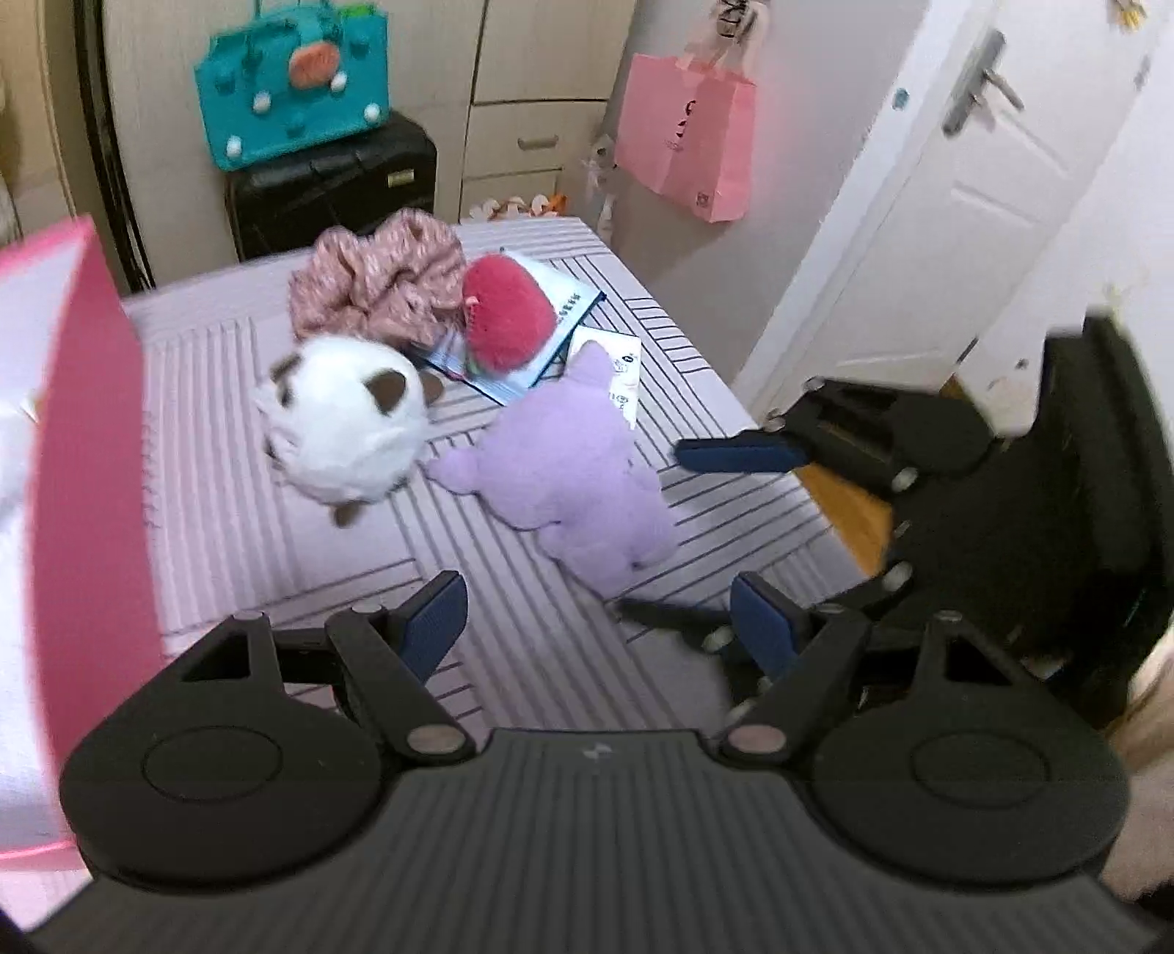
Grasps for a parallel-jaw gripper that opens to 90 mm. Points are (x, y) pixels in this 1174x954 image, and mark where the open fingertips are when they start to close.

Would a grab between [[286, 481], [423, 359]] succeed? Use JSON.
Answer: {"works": true}

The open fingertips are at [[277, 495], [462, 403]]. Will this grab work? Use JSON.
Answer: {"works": false, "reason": "slips"}

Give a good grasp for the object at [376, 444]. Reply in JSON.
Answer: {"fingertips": [[252, 444], [448, 407]]}

